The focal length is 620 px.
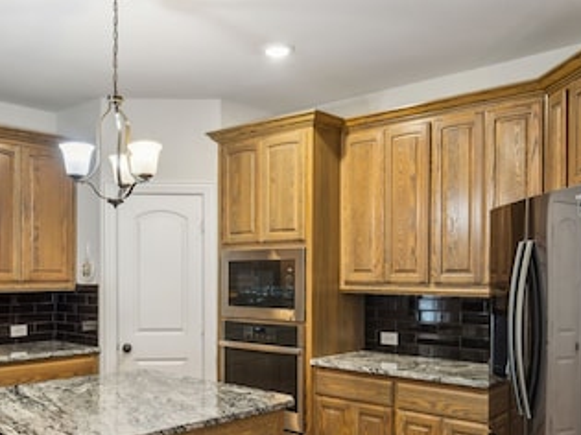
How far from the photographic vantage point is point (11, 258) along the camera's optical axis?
13.9 ft

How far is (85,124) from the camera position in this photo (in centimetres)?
461

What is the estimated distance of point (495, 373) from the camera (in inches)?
115

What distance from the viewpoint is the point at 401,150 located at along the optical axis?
3929mm

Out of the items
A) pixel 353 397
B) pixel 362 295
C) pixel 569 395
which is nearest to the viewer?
pixel 569 395

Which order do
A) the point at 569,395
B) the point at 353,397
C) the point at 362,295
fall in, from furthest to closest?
the point at 362,295
the point at 353,397
the point at 569,395

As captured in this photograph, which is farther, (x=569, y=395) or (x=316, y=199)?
(x=316, y=199)

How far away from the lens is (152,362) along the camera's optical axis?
432 centimetres

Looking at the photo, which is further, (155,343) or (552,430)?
(155,343)

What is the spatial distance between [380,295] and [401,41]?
1.67m

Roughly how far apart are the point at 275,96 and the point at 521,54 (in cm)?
165

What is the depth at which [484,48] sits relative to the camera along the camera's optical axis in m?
3.63

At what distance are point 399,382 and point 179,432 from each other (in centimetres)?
172

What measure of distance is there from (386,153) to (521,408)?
1872mm

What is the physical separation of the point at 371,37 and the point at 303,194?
1.02 m

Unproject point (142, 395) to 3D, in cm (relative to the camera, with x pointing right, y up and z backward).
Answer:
(-63, -76, -256)

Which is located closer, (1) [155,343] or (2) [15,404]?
(2) [15,404]

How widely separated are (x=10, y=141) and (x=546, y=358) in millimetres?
3664

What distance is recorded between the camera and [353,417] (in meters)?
3.64

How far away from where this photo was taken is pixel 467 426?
127 inches

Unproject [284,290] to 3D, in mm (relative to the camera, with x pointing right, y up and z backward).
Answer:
(-40, -475, -3991)

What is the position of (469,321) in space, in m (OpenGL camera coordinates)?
(1.09, -0.65, -3.86)

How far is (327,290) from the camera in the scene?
4013 mm
